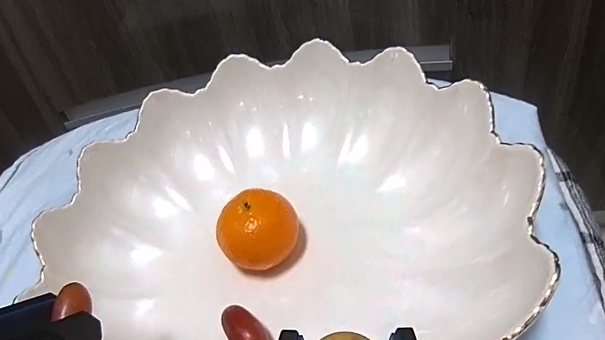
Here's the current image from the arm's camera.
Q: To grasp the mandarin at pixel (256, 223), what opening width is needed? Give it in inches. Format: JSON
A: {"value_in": 1.8}
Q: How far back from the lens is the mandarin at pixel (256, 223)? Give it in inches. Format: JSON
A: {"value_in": 8.7}
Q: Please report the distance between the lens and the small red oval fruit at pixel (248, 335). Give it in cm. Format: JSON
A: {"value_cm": 20.1}
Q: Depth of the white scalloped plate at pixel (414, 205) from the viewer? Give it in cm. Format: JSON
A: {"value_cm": 24.9}
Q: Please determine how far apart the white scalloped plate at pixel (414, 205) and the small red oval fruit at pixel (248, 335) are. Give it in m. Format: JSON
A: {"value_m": 0.120}
